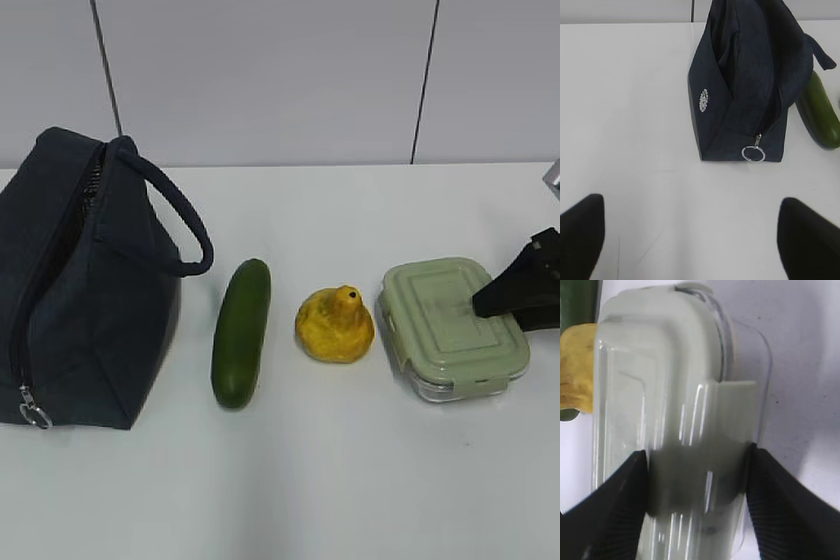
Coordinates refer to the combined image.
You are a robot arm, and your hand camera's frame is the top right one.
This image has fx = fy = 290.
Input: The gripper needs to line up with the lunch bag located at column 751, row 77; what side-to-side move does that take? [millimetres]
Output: Right 55 millimetres.
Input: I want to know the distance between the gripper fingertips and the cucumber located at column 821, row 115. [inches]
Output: Approximately 11.6 inches.
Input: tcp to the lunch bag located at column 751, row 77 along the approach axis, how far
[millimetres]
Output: Approximately 164 millimetres.
